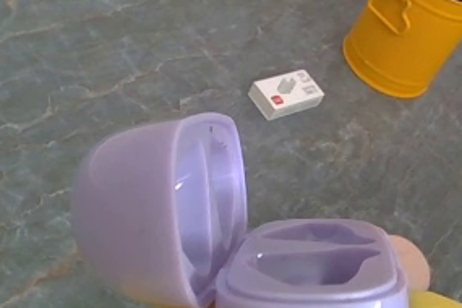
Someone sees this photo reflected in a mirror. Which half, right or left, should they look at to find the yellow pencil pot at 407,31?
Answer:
left
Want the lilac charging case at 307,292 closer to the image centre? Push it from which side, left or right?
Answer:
right
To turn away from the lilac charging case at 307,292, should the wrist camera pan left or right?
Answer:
left
